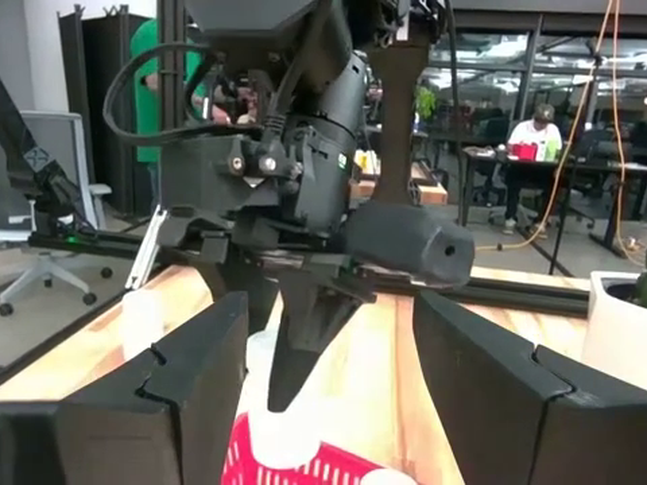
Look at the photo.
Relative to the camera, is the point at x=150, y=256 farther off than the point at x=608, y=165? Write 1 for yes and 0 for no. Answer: 0
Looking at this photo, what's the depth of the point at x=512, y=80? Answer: 4166 mm
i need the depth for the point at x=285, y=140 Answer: 197 mm
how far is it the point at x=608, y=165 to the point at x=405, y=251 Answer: 4177 mm
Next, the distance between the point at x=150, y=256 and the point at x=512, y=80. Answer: 4320 mm
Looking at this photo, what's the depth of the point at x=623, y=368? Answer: 365 mm
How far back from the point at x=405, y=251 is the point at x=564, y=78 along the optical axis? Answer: 3848 mm
